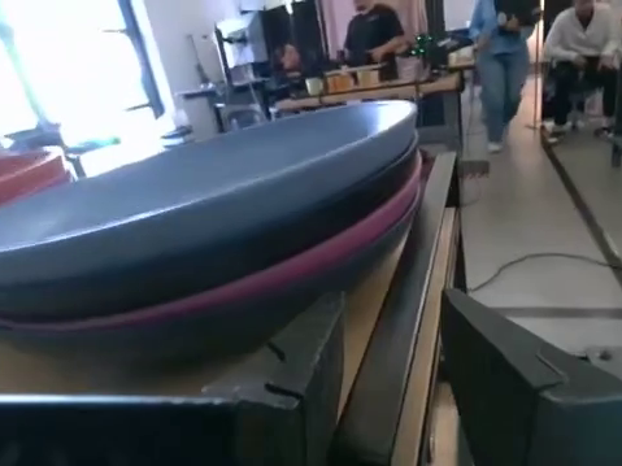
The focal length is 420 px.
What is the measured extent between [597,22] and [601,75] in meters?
0.455

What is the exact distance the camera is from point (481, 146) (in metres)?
3.929

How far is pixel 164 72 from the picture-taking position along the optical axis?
195.41 inches

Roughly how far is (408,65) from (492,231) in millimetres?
1307

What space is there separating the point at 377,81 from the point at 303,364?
123.88 inches

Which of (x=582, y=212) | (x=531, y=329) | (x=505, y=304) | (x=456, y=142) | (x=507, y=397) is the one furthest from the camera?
(x=456, y=142)

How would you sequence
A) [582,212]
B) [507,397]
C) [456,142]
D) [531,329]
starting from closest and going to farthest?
[507,397], [531,329], [582,212], [456,142]

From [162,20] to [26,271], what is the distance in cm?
555.9

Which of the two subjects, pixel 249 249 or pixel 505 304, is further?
pixel 505 304

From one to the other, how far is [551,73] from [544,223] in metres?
2.190

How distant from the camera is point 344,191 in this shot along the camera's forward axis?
0.142 meters

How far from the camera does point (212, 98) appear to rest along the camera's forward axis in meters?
3.866

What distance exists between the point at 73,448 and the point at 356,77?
3.217 metres

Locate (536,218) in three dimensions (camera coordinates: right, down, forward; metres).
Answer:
(1.414, -0.090, 2.490)

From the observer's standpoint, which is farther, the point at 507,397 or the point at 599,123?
the point at 599,123

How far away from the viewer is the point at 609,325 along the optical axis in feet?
4.988

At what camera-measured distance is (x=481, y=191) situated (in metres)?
3.087

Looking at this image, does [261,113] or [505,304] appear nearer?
[505,304]

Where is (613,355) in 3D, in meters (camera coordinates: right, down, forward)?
(0.212, 0.086, 0.272)

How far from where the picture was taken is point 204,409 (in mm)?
35

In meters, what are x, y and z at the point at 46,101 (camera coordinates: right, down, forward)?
(-2.471, -1.233, 4.201)

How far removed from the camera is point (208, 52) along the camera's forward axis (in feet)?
17.323

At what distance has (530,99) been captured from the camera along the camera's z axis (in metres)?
4.228
